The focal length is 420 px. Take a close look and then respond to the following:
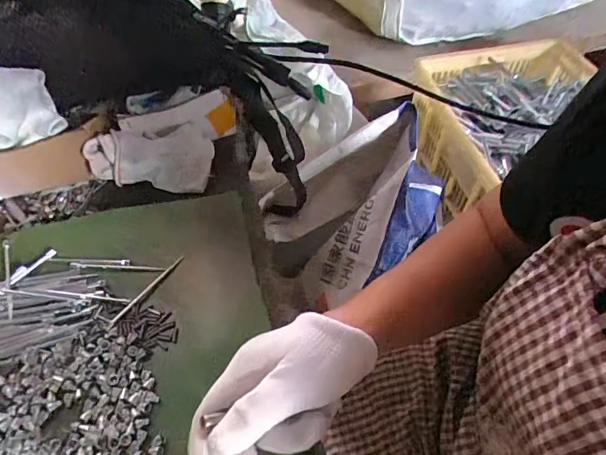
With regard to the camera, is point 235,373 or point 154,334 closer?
point 235,373

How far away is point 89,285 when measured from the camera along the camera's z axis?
0.375 m

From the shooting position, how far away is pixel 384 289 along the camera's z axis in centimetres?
31.3

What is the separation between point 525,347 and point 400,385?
204 millimetres

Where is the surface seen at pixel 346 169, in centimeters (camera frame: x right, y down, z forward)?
(6.8, -9.1, 64.7)

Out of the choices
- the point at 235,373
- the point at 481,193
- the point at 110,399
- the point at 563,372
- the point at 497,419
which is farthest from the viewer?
the point at 481,193

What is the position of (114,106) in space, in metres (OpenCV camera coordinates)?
(-0.195, -0.126, 0.431)

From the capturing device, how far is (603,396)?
199mm

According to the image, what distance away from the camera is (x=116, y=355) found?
1.100 ft

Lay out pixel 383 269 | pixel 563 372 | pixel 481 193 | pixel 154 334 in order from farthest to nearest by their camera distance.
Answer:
pixel 481 193
pixel 383 269
pixel 154 334
pixel 563 372

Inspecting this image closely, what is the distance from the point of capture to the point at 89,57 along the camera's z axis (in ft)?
1.452

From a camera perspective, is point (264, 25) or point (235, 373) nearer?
point (235, 373)

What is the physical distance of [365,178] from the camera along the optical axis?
2.172 ft

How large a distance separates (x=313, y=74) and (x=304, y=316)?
444 mm

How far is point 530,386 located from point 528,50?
780 mm

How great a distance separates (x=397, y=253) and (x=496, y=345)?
11.18 inches

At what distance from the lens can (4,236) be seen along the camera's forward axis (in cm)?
40.7

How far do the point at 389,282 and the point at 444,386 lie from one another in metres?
0.163

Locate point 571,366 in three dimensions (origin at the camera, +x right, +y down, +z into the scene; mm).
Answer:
(138, 72, 214)

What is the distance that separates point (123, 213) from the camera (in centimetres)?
42.4

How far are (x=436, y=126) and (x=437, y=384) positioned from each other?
0.488 metres

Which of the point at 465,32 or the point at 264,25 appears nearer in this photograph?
the point at 264,25

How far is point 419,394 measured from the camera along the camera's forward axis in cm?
41.8
